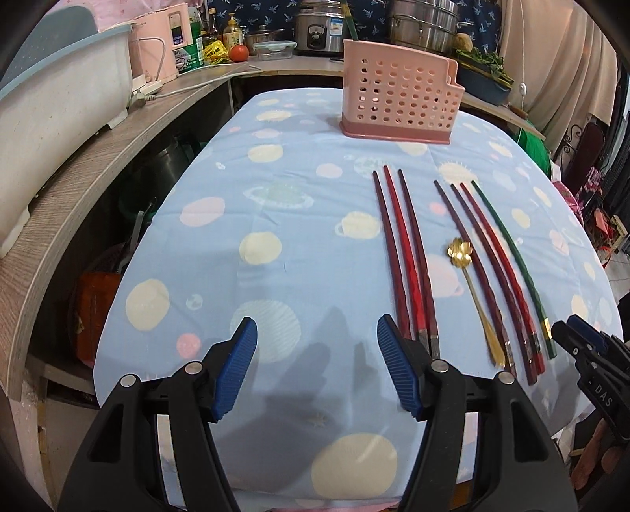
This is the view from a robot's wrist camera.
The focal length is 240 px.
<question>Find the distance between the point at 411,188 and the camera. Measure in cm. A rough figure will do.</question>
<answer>It's about 25 centimeters away.</answer>
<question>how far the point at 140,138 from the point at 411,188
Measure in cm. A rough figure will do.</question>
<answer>I'd say 33 centimeters.</answer>
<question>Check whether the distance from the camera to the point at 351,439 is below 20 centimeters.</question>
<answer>Yes.</answer>
